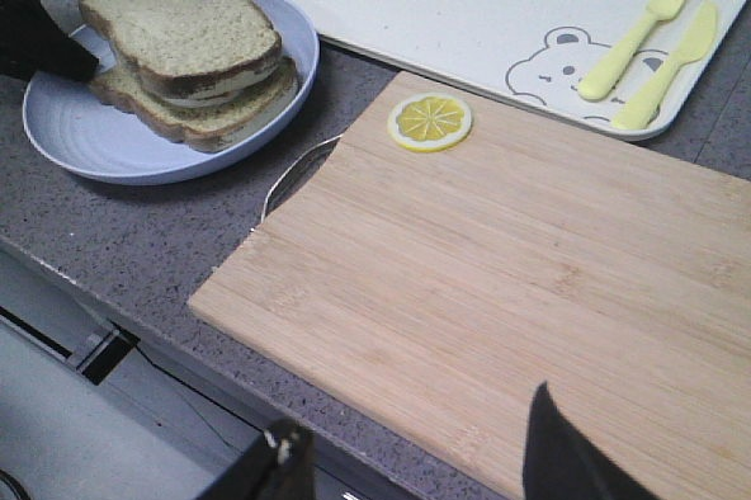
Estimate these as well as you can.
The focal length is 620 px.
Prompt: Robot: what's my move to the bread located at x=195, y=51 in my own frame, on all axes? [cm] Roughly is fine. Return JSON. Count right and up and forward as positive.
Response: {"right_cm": -15, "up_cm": 7, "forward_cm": 36}

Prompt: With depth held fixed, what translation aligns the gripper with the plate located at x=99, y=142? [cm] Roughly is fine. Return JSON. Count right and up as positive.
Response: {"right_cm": -23, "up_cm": 1}

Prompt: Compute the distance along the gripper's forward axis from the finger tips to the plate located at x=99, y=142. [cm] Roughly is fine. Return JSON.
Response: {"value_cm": 38}

